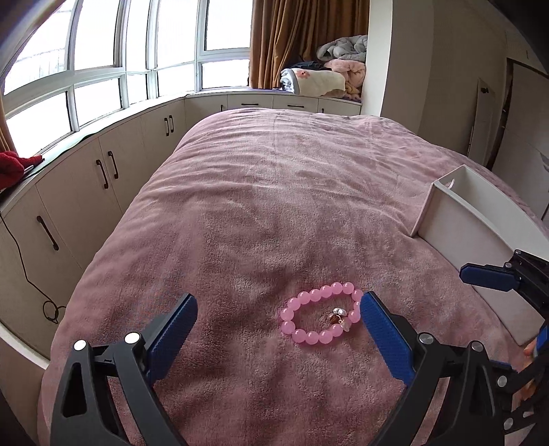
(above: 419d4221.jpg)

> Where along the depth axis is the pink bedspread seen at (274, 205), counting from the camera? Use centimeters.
27.1 centimetres.
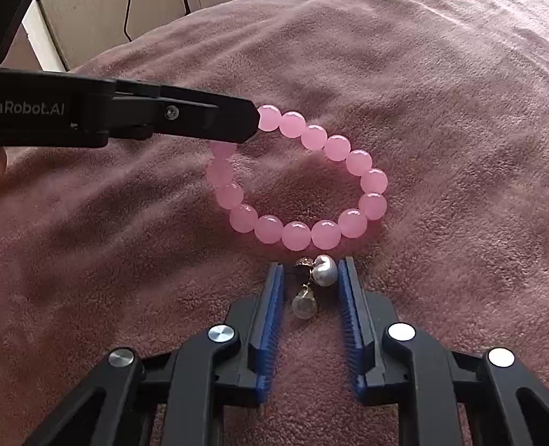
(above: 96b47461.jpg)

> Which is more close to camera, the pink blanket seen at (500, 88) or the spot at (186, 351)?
The spot at (186, 351).
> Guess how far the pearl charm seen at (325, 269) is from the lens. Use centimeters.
11.6 centimetres.
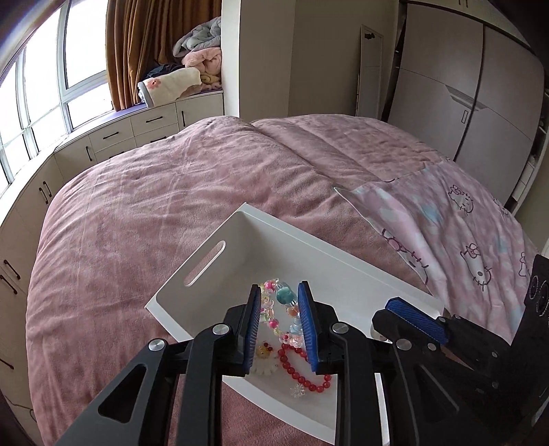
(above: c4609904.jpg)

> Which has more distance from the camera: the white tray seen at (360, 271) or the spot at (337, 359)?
The white tray seen at (360, 271).
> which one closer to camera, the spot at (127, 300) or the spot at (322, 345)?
The spot at (322, 345).
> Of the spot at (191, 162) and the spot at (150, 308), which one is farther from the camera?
The spot at (191, 162).
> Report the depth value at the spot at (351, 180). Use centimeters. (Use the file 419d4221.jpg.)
34.7 centimetres.
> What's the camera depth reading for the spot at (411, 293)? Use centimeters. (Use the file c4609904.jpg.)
19.0 centimetres.
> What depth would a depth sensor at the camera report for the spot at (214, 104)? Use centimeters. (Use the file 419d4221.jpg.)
135.9 centimetres.
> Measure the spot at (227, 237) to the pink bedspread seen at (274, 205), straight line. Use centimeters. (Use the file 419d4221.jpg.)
8.0 centimetres.
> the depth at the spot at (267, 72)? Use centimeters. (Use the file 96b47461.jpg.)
18.8 centimetres.
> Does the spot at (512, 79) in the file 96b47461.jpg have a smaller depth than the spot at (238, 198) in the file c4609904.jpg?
Yes.
